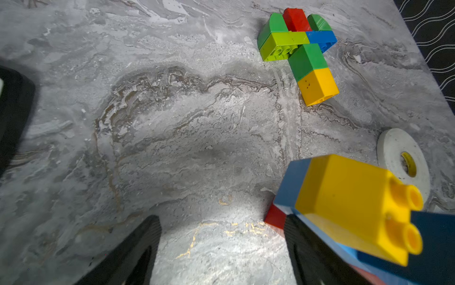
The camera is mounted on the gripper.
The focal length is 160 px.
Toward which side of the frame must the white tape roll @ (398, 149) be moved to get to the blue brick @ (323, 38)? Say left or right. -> Left
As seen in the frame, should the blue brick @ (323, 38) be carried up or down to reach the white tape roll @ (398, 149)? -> Down
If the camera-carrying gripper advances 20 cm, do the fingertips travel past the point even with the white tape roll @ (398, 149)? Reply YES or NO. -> YES
